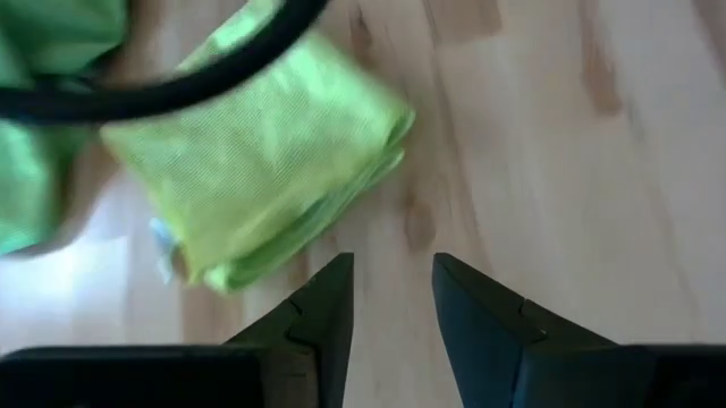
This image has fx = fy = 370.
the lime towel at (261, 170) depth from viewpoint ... 0.19 meters
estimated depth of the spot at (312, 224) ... 0.20 meters
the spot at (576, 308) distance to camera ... 0.17 meters
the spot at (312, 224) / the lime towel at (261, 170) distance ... 0.04 meters
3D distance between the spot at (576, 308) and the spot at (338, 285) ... 0.14 meters
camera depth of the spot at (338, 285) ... 0.08 meters
